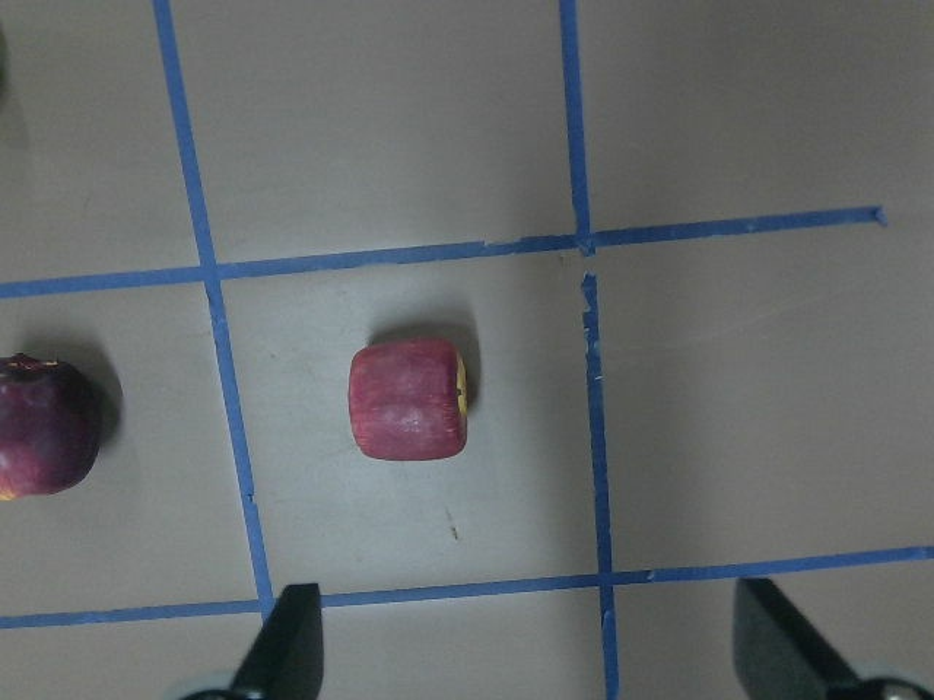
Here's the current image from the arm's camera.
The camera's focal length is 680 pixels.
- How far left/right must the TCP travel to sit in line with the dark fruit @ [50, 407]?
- 26.8 cm left, more or less.
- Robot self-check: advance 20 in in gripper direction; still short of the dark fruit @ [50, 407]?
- no
